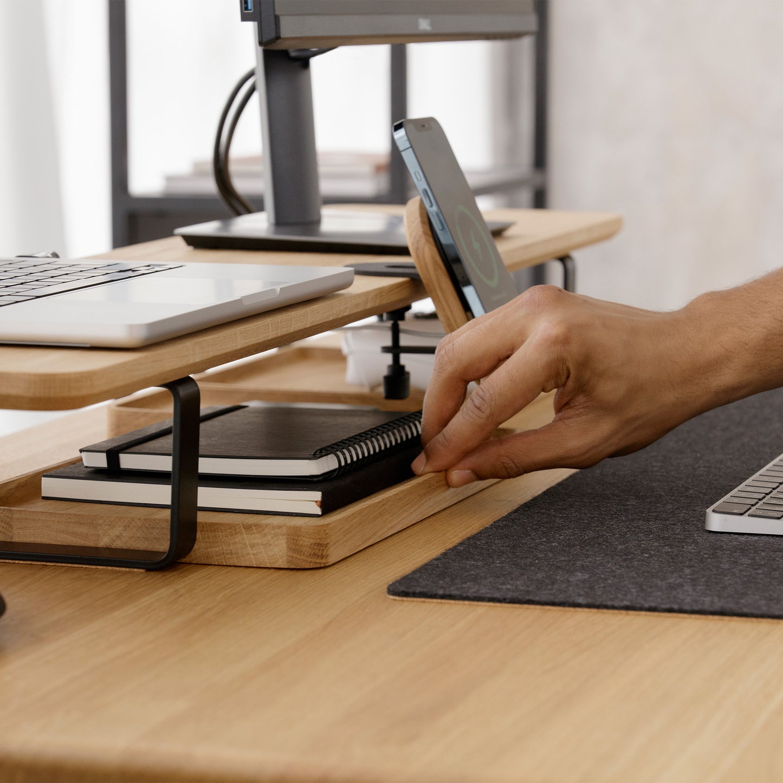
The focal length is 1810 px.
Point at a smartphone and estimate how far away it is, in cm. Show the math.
Position in the image: (455, 217)
Opposite edges: (411, 120), (494, 308)
Apparent size = √((494 − 411)² + (308 − 120)²) = 206 px
Real size ≈ 13.0 cm
Depth = focal length × real size ÷ apparent size = 1810 × 13.0 ÷ 206 = 114.2 cm
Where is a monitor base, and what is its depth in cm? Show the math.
Position in the image: (310, 233)
Opposite edges: (176, 233), (510, 224)
Apparent size = √((510 − 176)² + (233 − 224)²) = 334 px
Real size ≈ 23.2 cm
Depth = focal length × real size ÷ apparent size = 1810 × 23.2 ÷ 334 = 125.7 cm
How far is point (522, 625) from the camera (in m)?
0.874
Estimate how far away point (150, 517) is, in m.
0.966
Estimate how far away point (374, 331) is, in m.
1.305
